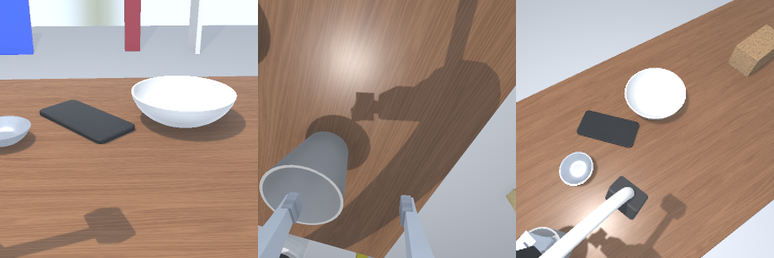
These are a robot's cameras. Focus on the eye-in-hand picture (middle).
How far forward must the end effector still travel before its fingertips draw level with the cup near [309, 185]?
0.085m along the approach axis.
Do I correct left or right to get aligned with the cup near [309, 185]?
Left, that's it.
